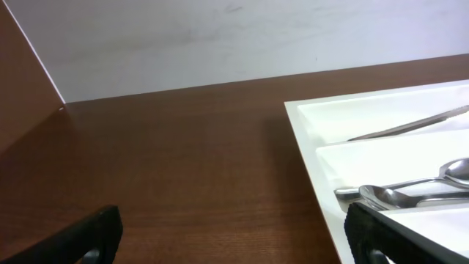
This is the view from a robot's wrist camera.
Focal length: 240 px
sideways move to the thin metal utensil located at column 422, row 123	284 millimeters right
fingertip-to-metal spoon located at column 455, row 169 distance	328 millimeters
the thin metal utensil located at column 422, row 123 z distance from camera	357 millimeters
